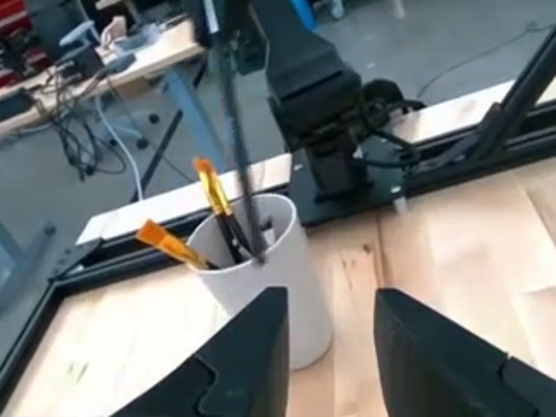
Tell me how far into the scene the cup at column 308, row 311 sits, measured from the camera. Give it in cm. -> I'd estimate 40.7 centimeters.
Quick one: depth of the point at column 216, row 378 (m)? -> Depth: 0.069 meters.
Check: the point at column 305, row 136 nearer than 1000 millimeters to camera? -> Yes
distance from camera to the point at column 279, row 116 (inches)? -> Around 20.3 inches.
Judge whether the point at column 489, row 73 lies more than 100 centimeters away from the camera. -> Yes
